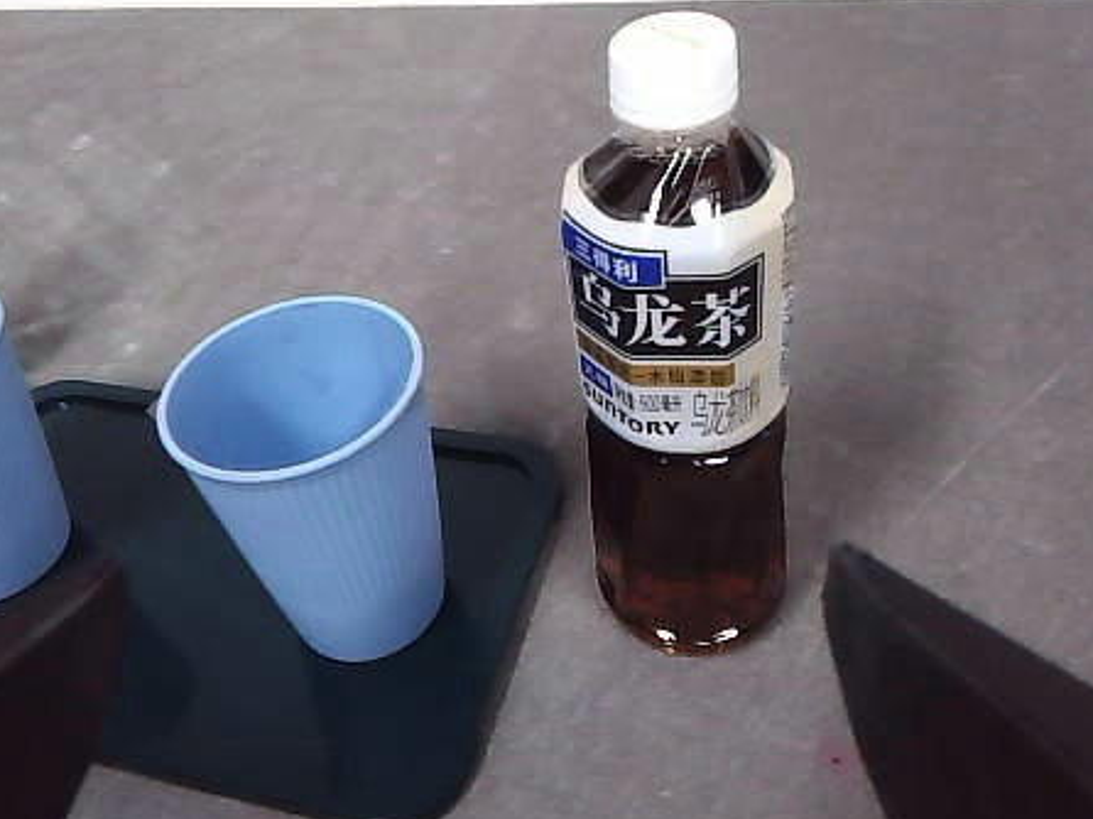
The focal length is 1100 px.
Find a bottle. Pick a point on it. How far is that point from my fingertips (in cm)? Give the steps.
Where the fingertips would meet: at (484, 586), depth ≈ 12.3 cm
Bottle: at (677, 226), depth ≈ 26.6 cm
Ahead = object depth - fingertip depth = 26.6 - 12.3 = 14.3 cm
Right of the fingertips ≈ 4.8 cm
Down from the fingertips ≈ -5.2 cm
Straight-line distance = sqrt(ahead^2 + right^2 + down^2) = sqrt(14.3^2 + 4.8^2 + (-5.2)^2) = 16.0 cm
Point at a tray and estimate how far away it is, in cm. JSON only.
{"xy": [229, 709], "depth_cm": 37.7}
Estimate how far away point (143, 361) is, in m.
0.537
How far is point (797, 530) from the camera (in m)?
0.402
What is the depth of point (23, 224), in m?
0.652
